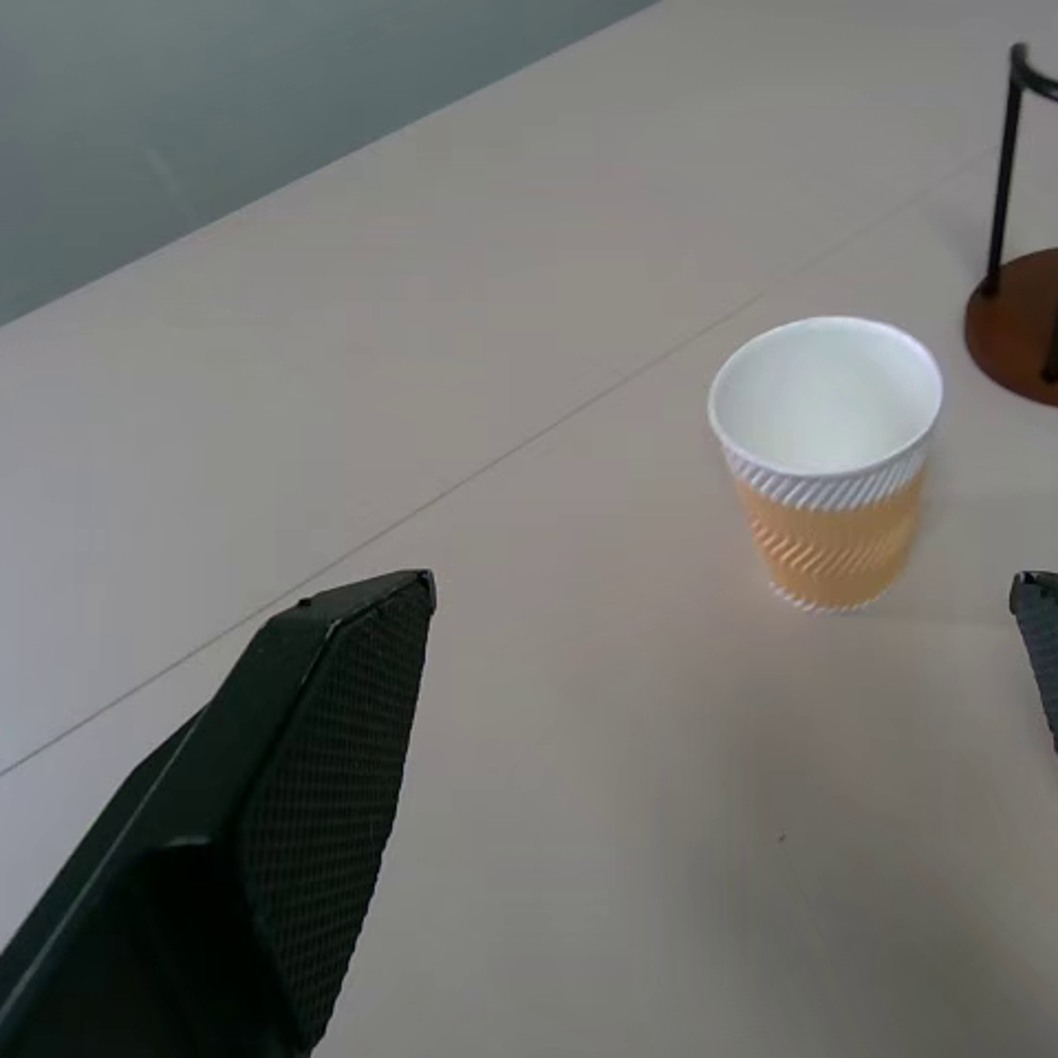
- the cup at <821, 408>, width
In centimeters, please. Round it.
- 7 cm
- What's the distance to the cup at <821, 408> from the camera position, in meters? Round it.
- 0.31 m
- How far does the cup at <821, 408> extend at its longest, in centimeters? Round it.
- 10 cm
